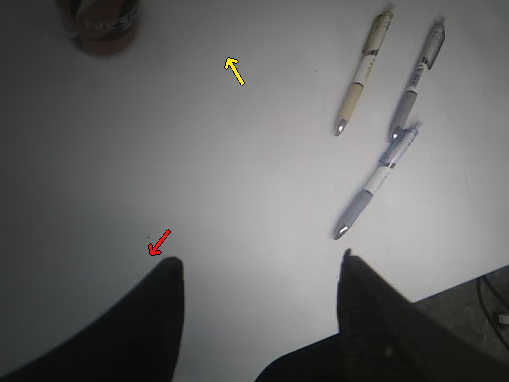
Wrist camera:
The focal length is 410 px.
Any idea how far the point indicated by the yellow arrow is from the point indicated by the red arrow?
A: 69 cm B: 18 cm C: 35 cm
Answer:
B: 18 cm
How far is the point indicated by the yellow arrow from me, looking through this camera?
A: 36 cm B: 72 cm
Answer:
A: 36 cm
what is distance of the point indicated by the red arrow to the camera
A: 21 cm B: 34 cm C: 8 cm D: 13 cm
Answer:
B: 34 cm
